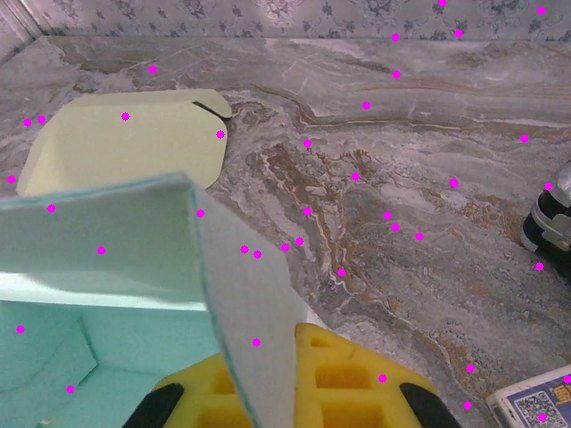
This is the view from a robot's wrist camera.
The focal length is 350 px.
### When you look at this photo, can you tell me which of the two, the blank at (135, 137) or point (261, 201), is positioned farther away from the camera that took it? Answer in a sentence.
Between the blank at (135, 137) and point (261, 201), the more distant from the lens is the blank at (135, 137).

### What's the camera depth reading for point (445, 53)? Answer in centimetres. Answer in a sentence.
Point (445, 53) sits 32cm from the camera.

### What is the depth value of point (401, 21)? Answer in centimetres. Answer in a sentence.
Measured from the camera, point (401, 21) is 37cm away.

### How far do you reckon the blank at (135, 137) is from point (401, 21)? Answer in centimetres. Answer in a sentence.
distance from the blank at (135, 137) to point (401, 21) is roughly 30cm

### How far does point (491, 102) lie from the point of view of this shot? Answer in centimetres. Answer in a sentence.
The estimated depth of point (491, 102) from the camera is 28cm.

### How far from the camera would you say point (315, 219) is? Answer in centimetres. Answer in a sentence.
From the viewpoint of this photo, point (315, 219) is 24cm away.

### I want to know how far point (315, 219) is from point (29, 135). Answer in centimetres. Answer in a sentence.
Measured point to point, point (315, 219) and point (29, 135) are 34cm apart.

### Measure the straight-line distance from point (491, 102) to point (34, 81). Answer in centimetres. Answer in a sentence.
A string stretched from point (491, 102) to point (34, 81) would measure 53cm.

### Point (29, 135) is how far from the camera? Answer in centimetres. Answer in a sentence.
The distance from the camera to point (29, 135) is 38cm.

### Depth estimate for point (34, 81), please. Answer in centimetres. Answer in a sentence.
The camera is separated from point (34, 81) by 45cm.

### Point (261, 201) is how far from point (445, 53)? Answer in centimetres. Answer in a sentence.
distance from point (445, 53) to point (261, 201) is roughly 23cm

